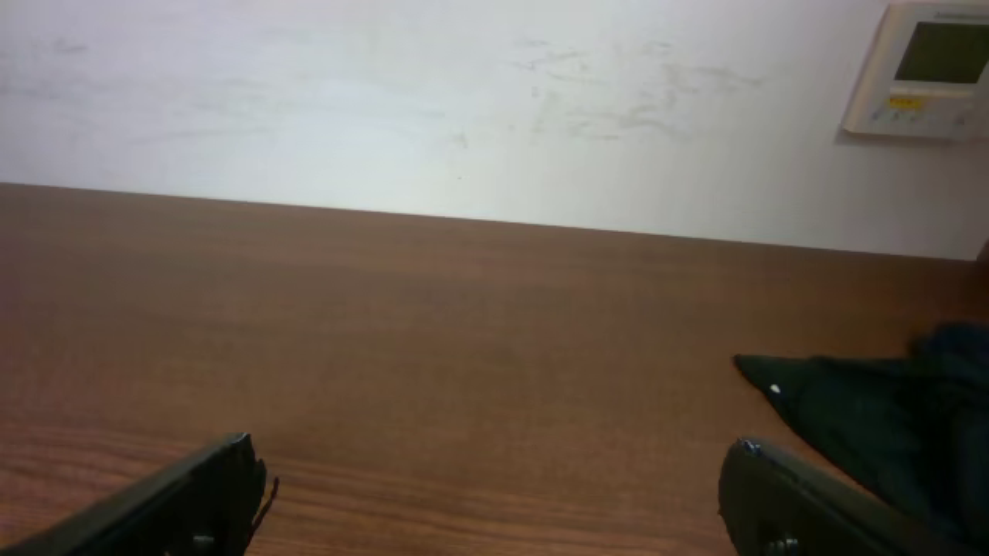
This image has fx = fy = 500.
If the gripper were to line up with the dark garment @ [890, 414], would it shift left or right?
With the gripper as reference, the dark garment @ [890, 414] sits to the right.
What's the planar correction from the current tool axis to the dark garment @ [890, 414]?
Aligning the claw with the dark garment @ [890, 414] in gripper coordinates takes 279mm right and 161mm down.
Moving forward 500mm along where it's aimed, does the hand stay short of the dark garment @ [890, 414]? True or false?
false
